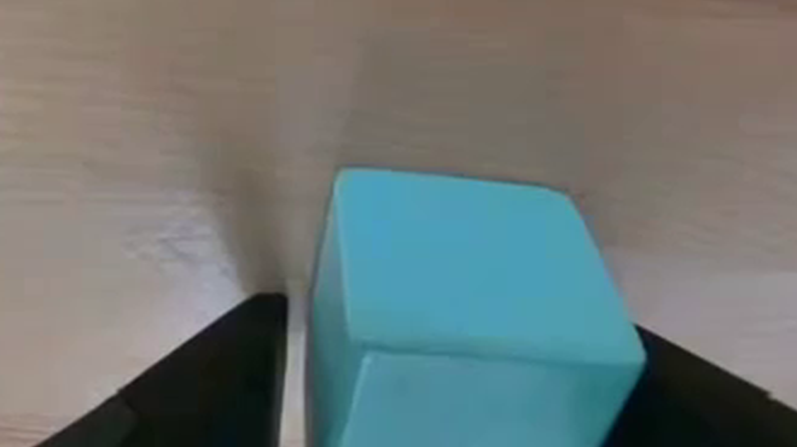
end effector tip to the teal block at (462,337) distance (millimeters): 36
